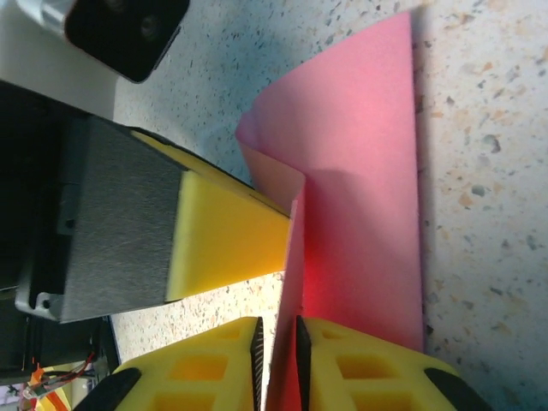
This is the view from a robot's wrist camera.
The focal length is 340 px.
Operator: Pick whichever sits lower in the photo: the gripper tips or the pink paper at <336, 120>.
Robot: the gripper tips
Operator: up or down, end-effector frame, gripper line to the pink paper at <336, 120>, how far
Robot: 5.1 cm up
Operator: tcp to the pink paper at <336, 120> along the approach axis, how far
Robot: about 3.9 cm
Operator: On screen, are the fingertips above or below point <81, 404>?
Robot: above
